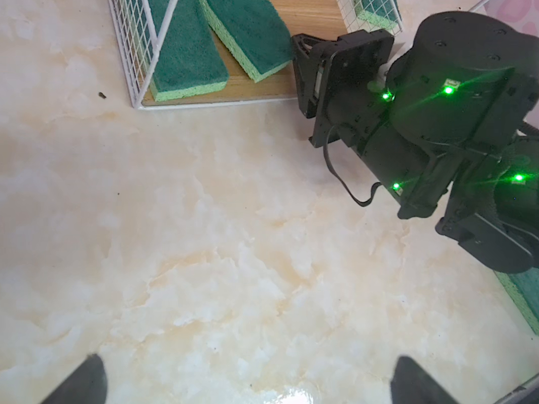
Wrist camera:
Prompt: How far ahead of the fingertips, along the gripper's axis, is the green sponge seen at (247, 24)? Roughly is fine.
Response: approx. 12in

Prompt: is it lined up with the green sponge seen at (247, 24) within 2in or not
Return a boolean.
Response: false

